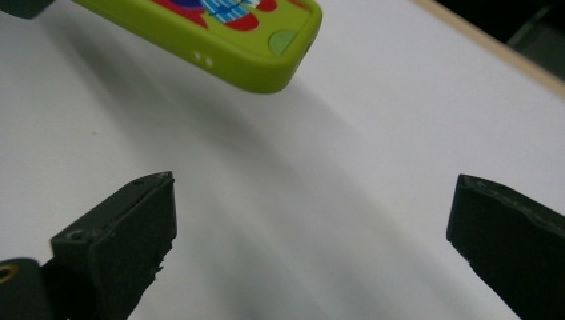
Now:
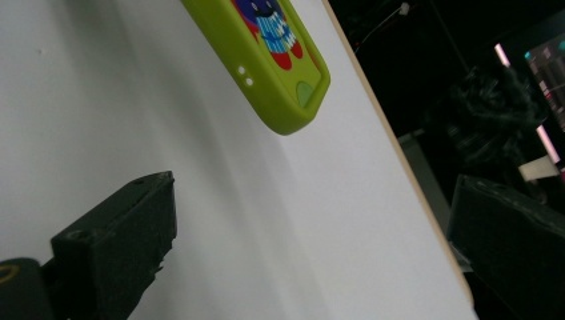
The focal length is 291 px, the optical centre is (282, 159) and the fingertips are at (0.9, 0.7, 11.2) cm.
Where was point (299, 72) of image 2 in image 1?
[271, 24]
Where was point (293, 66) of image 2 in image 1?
[262, 21]
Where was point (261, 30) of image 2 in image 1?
[208, 8]
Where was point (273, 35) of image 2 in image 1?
[227, 5]
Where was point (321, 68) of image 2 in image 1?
[308, 5]
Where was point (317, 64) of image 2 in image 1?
[302, 4]
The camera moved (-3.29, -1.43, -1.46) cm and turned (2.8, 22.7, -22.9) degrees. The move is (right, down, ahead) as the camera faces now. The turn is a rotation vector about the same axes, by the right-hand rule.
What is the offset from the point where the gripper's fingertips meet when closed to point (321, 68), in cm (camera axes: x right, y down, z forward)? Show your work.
In image 1: (308, 5)
Lens distortion: small
Corrected for the turn = (308, 5) rotated by (-2.8, -22.7, 22.9) degrees = (250, 21)
Disparity in x = 250 − 321 = -71 px
Pixels from centre = 250 − 282 = -32 px
Depth = (focal length × move right − pixels from centre × move ahead) / disparity = (291 × (-3.29) − (-32) × (-1.46)) / (-71) = (-957.39 − 46.72) / (-71) = -1004.11 / (-71) = 14.1 cm
Right of the camera = (x − centre x) × depth / focal length = (321 − 282) × 14.1 / 291 = 1.9 cm
Down from the camera = (y − centre y) × depth / focal length = (68 − 159) × 14.1 / 291 = -4.4 cm
From the fingertips = (right, down, depth) − fingertips = (1.9, -4.4, 14.1) − (0.9, 0.7, 11.2) = (1.0, -5.1, 2.9) cm
Between the fingers? no
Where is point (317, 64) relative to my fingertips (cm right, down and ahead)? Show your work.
In image 1: (302, 4)
Lens distortion: small
Corrected for the turn = (302, 4) rotated by (-2.8, -22.7, 22.9) degrees = (245, 17)
Disparity in x = 245 − 317 = -72 px
Pixels from centre = 245 − 282 = -37 px
Depth = (focal length × move right − pixels from centre × move ahead) / disparity = (291 × (-3.29) − (-37) × (-1.46)) / (-72) = (-957.39 − 54.02) / (-72) = -1011.41 / (-72) = 14.0 cm
Right of the camera = (x − centre x) × depth / focal length = (317 − 282) × 14.0 / 291 = 1.7 cm
Down from the camera = (y − centre y) × depth / focal length = (64 − 159) × 14.0 / 291 = -4.6 cm
From the fingertips = (right, down, depth) − fingertips = (1.7, -4.6, 14.0) − (0.9, 0.7, 11.2) = (0.8, -5.3, 2.8) cm
Between the fingers? no
